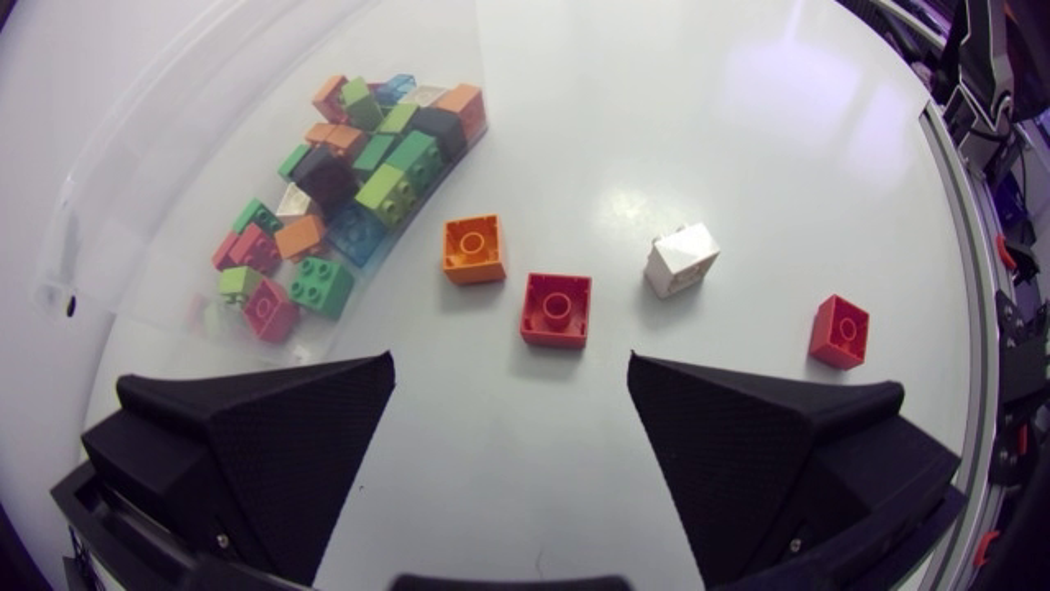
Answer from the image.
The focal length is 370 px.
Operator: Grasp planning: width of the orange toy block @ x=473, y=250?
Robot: Close to 3.4 centimetres.
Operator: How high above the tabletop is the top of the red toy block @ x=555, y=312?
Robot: It reaches 2.3 centimetres.
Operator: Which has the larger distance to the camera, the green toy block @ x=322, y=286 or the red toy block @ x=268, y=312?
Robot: The green toy block.
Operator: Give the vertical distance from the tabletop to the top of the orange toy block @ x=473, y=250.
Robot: Its top is 2.3 centimetres up.
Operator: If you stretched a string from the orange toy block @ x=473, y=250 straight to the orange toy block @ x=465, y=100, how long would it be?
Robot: I get 10.4 centimetres.
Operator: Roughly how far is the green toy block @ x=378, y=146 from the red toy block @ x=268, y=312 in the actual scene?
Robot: Approximately 10.4 centimetres.
